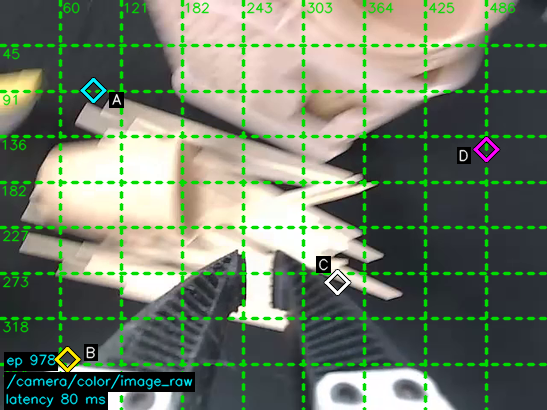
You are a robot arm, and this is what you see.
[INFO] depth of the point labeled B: 28 cm
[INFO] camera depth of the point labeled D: 31 cm
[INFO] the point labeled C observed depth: 30 cm
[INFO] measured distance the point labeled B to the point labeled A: 19 cm
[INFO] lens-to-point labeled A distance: 28 cm
